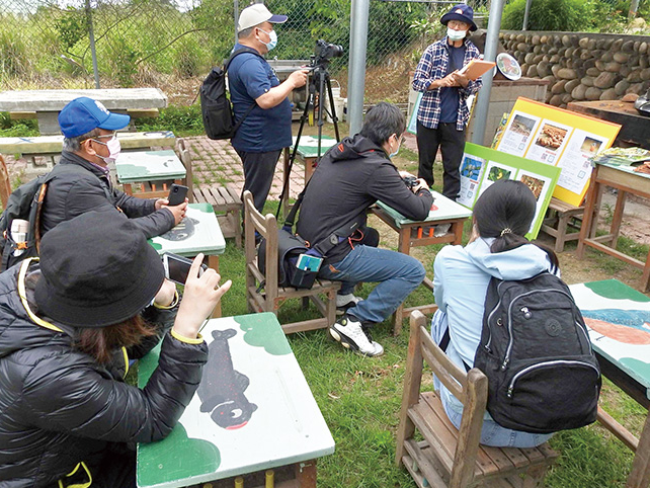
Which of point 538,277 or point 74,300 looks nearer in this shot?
point 74,300

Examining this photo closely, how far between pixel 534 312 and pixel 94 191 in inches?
80.1

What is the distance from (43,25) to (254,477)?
28.0 ft

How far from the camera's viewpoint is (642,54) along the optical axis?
6.35 m

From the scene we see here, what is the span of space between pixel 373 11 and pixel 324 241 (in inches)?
342

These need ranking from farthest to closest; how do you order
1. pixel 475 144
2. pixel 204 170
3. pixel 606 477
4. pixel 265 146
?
pixel 204 170 > pixel 475 144 > pixel 265 146 > pixel 606 477

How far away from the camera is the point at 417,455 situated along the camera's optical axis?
2270mm

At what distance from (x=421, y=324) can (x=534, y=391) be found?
44 centimetres

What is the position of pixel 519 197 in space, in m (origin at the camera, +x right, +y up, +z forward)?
(0.73, 0.17, 2.04)

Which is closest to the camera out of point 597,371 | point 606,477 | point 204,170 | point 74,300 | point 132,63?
point 74,300

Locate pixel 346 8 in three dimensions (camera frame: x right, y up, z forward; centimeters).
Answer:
(43, 468, 1072)

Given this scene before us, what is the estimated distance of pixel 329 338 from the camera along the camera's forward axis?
3.41 meters

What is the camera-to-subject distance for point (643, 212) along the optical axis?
18.8ft

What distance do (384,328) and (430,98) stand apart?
7.66 ft

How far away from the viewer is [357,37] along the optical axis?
447cm

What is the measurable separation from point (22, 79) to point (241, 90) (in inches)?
255

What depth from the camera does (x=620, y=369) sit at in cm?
204

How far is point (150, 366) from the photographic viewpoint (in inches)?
74.1

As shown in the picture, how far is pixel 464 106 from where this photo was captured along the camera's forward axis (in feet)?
16.0

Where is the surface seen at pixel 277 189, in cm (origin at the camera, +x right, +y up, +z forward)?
(-51, 59, 590)

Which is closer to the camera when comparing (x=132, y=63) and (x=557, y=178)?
(x=557, y=178)

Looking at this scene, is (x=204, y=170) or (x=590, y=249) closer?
(x=590, y=249)

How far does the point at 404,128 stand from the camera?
316cm
